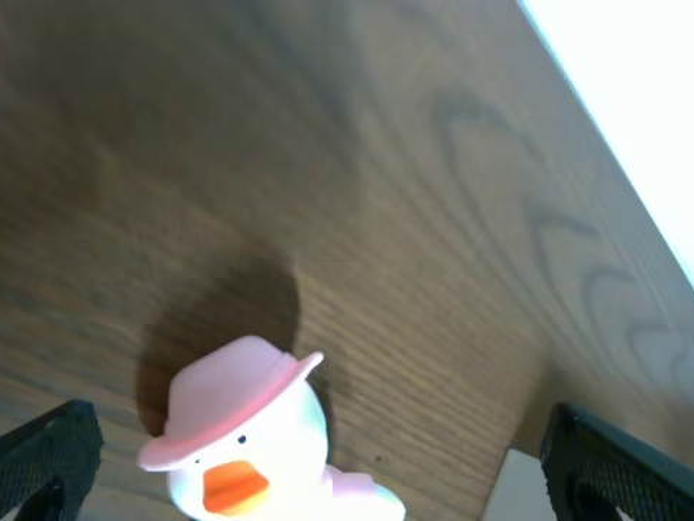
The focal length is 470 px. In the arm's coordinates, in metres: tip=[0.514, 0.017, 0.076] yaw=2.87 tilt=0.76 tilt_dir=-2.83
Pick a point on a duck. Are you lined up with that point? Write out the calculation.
Duck: pixel (240, 449)
Going straight down, the gripper lands at: (154, 343)
Offset right in the image ≈ 0.006 m
Offset up in the image ≈ -0.023 m
Image right, in the arm's axes = (cos(yaw), sin(yaw)) = (cos(2.87), sin(2.87)) = (-0.963, 0.268)
Image up, in the arm's axes = (-sin(yaw), cos(yaw)) = (-0.268, -0.963)
Move = offset right × image right + offset up × image up = 0.006 × (-0.963, 0.268) + (-0.023) × (-0.268, -0.963) = (0.000, 0.024) m
New position = tip + move = (0.514, 0.017) + (0.000, 0.024) = (0.514, 0.041) m
Length of the move = √(0.000² + 0.024²) = 0.024 m
Lined up (within 0.02 m)? 0.024 ≥ 0.02, so no
